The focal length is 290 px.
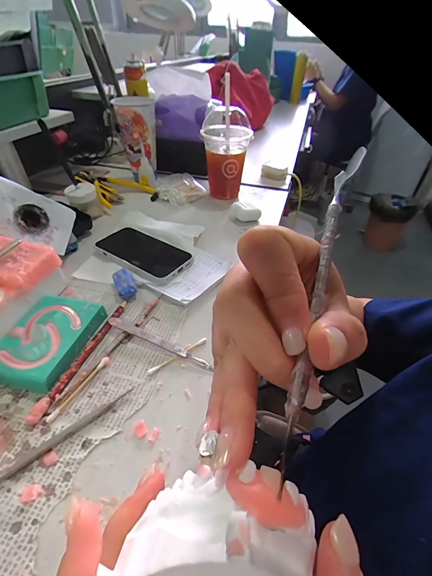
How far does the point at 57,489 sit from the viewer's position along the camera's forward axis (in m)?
0.22

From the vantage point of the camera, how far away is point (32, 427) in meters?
0.25

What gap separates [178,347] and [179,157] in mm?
523

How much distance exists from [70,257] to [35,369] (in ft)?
0.72

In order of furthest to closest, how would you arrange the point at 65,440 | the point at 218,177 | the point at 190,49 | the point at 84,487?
the point at 190,49 > the point at 218,177 > the point at 65,440 > the point at 84,487

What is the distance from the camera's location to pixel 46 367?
10.62 inches

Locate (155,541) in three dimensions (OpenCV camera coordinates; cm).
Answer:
(-2.0, 8.2, 9.3)

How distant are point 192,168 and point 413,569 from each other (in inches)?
27.86

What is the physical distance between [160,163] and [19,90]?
0.30m

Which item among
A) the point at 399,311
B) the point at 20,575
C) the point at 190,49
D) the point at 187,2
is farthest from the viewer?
the point at 190,49

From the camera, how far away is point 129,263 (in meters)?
0.40

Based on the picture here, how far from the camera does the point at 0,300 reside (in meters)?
0.29

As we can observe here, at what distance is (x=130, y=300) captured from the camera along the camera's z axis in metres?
0.37

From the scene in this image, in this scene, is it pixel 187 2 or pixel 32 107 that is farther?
pixel 187 2

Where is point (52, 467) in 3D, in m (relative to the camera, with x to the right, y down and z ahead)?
(-0.130, 0.142, 0.226)

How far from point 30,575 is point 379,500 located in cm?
25.0

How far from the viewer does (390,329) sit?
0.30 m

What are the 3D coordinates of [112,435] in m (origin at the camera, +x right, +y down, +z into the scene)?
(-0.089, 0.126, 0.245)

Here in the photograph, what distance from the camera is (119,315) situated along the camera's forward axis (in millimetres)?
343

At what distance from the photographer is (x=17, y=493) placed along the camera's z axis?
21.2 cm

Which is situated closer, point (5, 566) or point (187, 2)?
point (5, 566)

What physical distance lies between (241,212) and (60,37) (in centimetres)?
123.9
